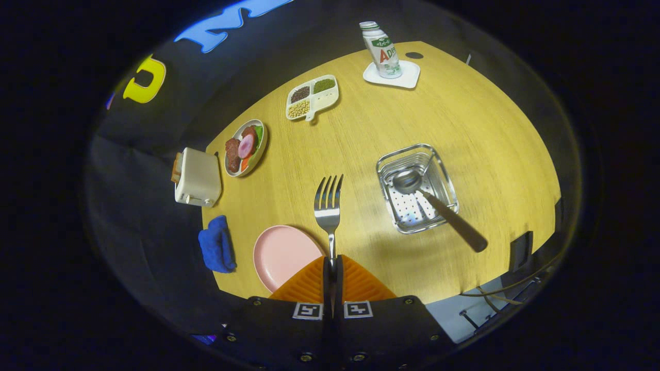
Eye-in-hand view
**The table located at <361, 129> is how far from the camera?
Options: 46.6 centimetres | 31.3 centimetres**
31.3 centimetres

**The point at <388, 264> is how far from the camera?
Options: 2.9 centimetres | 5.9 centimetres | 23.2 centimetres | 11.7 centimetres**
23.2 centimetres

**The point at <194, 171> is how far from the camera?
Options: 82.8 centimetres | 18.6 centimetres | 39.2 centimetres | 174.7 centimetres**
39.2 centimetres

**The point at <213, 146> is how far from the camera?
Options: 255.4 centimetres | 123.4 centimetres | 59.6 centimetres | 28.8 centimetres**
59.6 centimetres

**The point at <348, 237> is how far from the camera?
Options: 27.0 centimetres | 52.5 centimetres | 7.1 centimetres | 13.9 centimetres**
27.0 centimetres

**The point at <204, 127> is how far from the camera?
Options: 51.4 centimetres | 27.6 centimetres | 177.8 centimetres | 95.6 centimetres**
51.4 centimetres

